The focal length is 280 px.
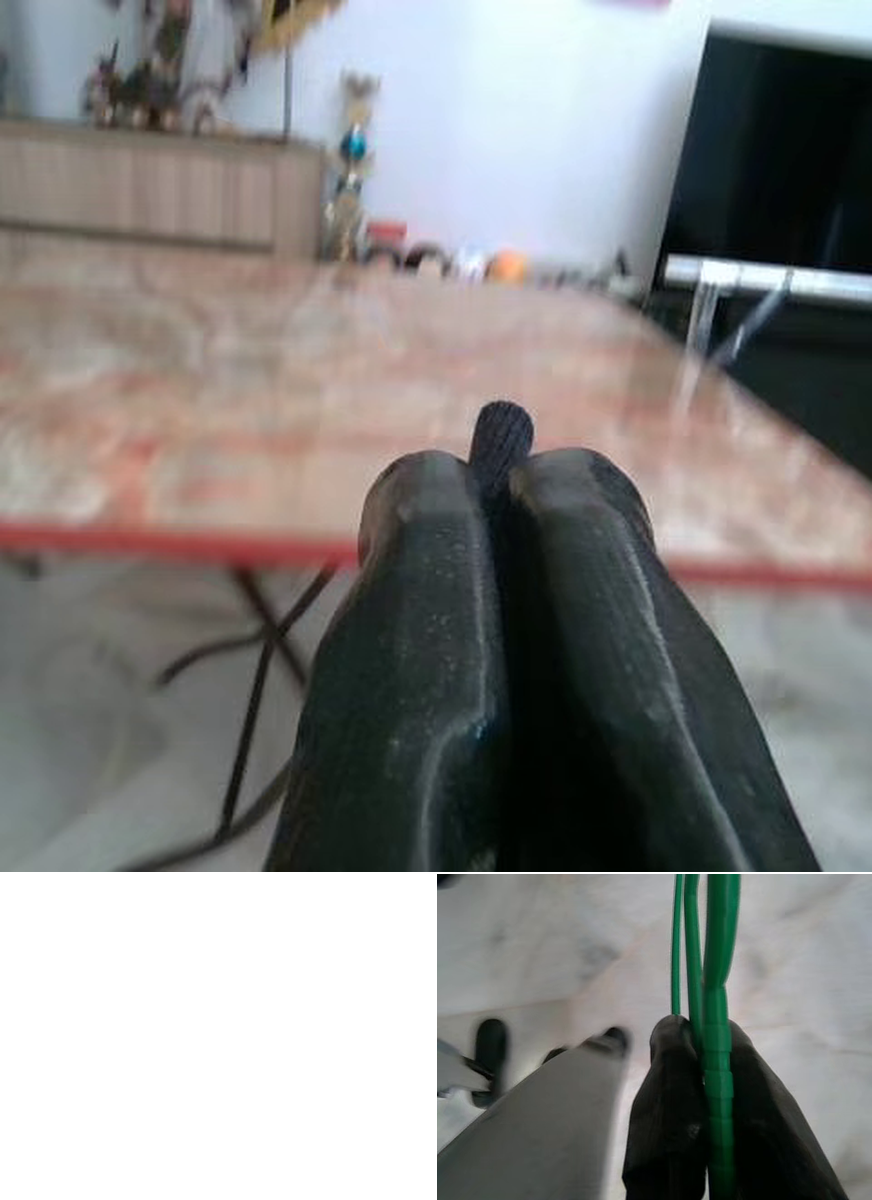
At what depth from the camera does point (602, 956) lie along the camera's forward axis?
1.956 ft

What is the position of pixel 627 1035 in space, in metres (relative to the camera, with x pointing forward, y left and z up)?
(0.611, 0.062, 0.000)

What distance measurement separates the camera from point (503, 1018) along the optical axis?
60.3cm

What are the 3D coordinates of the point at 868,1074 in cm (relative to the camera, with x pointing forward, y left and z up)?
(75.9, -59.4, -10.8)

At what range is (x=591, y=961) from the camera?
0.60 m

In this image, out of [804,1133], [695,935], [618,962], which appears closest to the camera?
[804,1133]

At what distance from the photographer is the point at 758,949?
1.984 feet

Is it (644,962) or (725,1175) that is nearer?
(725,1175)

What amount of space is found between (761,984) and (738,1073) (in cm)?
60.3

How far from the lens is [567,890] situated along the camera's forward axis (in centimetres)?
58.3

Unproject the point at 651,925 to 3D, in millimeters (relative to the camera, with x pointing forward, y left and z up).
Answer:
(592, 9, 238)

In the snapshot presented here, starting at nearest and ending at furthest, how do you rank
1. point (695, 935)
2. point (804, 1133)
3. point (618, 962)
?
point (804, 1133) → point (695, 935) → point (618, 962)

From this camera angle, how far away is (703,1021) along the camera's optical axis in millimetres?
63

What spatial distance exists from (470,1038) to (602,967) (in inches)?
13.15

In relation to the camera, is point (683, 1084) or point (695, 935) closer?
point (683, 1084)

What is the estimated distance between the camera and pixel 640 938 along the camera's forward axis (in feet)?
1.95

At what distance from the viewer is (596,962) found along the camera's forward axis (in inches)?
23.50

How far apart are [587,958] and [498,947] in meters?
0.20

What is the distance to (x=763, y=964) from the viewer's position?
0.61 metres

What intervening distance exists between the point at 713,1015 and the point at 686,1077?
0.050ft

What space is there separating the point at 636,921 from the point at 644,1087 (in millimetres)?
587

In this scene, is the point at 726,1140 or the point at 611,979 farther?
the point at 611,979

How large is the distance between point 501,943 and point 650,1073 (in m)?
0.67
